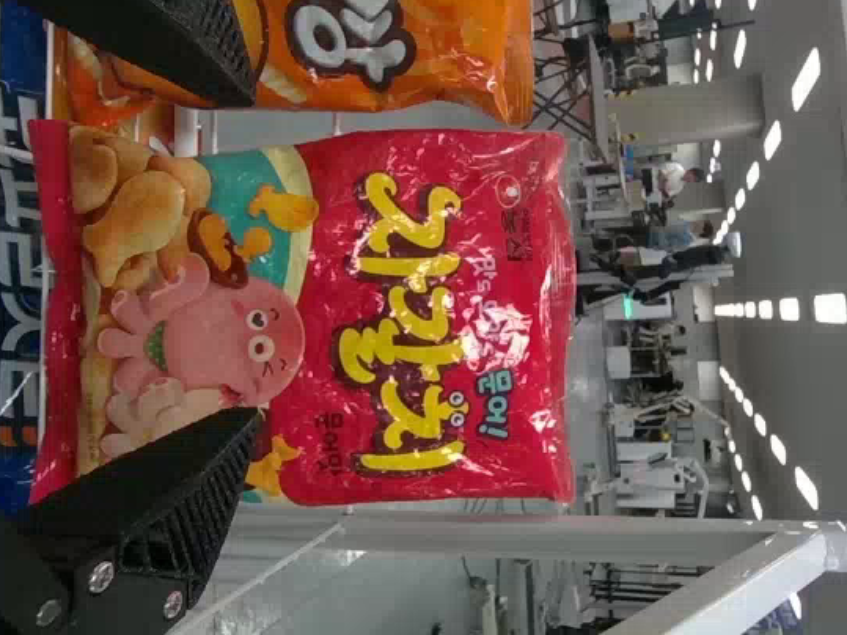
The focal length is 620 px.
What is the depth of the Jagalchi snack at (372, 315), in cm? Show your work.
True span ~ 23.4 cm
Edge pixels: (51, 311), (571, 319)
Span in pixels = sqrt((571 - 51)**2 + (319 - 311)**2) = 520 px
Depth = focal length * true span / span in pixels = 620 * 23.4 / 520 = 27.9 cm
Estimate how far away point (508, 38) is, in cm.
28.3
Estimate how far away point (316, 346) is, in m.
0.259
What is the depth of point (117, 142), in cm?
26.6
